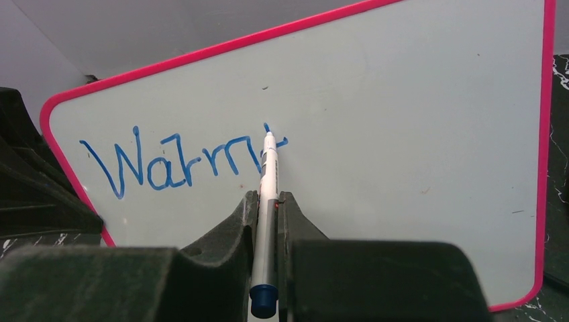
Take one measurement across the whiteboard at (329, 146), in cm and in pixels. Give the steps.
Real span ~ 35.4 cm
Edge pixels: (45, 133), (546, 156)
Span in the image = sqrt((546 - 45)**2 + (156 - 133)**2) = 502 px
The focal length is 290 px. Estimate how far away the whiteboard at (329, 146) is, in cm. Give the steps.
Distance = focal length * real span / span in the image = 290 * 35.4 / 502 = 20.5 cm
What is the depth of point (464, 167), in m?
0.204
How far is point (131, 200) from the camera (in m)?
0.220
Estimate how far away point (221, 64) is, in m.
0.185
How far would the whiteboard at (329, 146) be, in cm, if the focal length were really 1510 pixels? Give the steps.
Distance = focal length * real span / span in the image = 1510 * 35.4 / 502 = 106.5 cm
